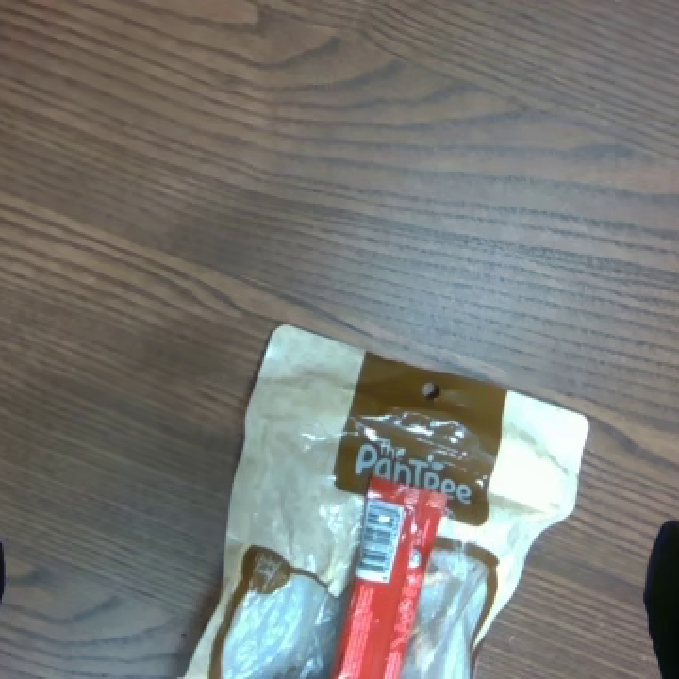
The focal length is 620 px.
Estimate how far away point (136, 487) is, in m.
0.290
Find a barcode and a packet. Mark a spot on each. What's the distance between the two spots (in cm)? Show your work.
Barcode: pixel (381, 515), depth: about 25.8 cm
Packet: pixel (357, 417), depth: about 27.0 cm
Gap across the image: about 4.1 cm
Depth gap = 27.0 - 25.8 = 1.2 cm
Straight-line distance = sqrt(gap across the image^2 + depth gap^2) = sqrt(4.1^2 + 1.2^2) = 4.3 cm
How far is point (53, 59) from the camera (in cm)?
28.4
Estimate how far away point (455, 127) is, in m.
0.285
